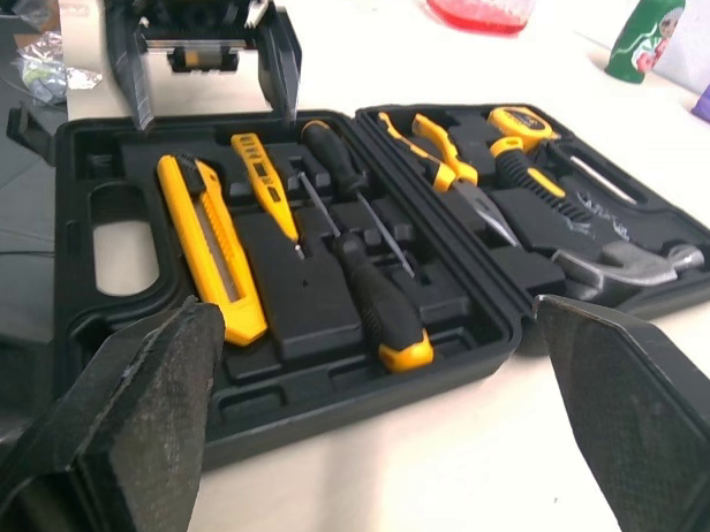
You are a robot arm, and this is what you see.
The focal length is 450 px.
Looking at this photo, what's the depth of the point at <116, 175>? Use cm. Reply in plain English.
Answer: From where the picture was taken, the point at <116, 175> is about 26.7 centimetres away.
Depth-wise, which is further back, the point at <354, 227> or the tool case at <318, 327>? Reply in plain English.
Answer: Between the tool case at <318, 327> and the point at <354, 227>, the one that lies farther from the camera is the point at <354, 227>.
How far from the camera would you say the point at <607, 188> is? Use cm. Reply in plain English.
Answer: The camera is separated from the point at <607, 188> by 32.3 centimetres.
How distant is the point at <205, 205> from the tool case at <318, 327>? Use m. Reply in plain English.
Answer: The direct distance between the tool case at <318, 327> and the point at <205, 205> works out to 0.100 metres.
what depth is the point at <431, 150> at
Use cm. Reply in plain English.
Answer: Relative to the camera, the point at <431, 150> sits at a depth of 33.3 centimetres.
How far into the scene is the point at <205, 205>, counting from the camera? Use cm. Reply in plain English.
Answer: The camera is separated from the point at <205, 205> by 24.6 centimetres.
